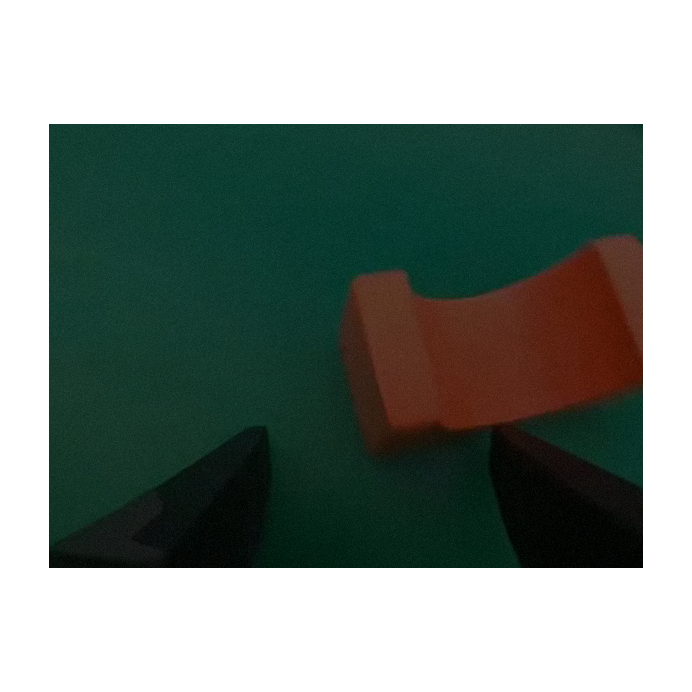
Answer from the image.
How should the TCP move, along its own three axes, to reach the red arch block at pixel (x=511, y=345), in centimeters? right: 2.9, up: 2.0, forward: 0.7
